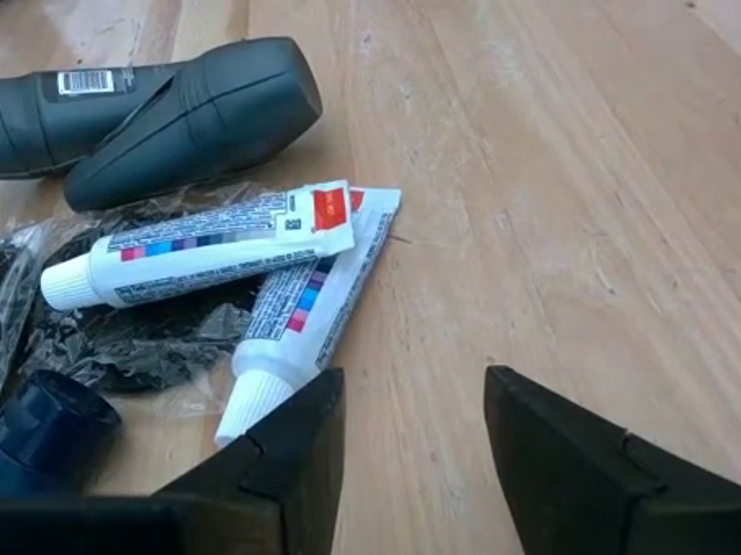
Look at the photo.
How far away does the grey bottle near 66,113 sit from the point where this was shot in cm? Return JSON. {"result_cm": 23.0}
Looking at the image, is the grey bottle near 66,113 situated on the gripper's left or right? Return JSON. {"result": "left"}
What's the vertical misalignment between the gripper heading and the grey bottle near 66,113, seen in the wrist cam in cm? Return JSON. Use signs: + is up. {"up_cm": 5.0}
